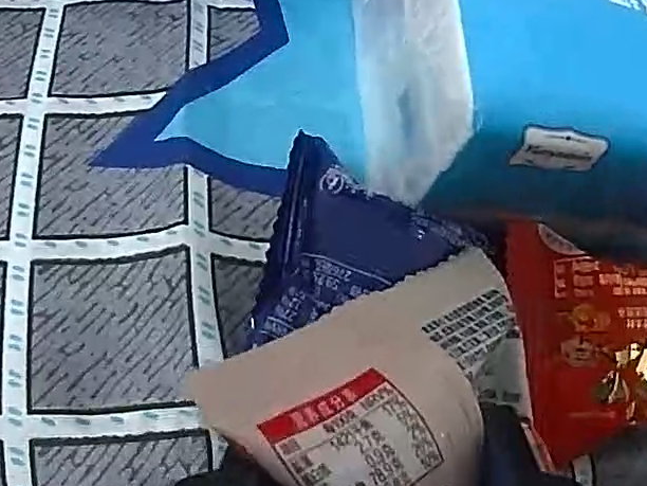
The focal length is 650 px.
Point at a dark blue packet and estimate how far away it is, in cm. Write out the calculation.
Position in the image: (344, 241)
Edge pixels: (298, 135), (366, 292)
Size in pixels = √((366 − 298)² + (292 − 135)²) = 171 px
Physical size ≈ 3.6 cm
Depth = focal length × physical size / size in pixels = 650 × 3.6 / 171 = 13.7 cm
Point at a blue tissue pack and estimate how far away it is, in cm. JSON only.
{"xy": [555, 65], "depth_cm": 11.9}
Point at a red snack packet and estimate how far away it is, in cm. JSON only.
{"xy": [620, 342], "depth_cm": 13.6}
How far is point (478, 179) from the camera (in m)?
0.12
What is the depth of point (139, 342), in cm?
12.7
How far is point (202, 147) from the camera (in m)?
0.15
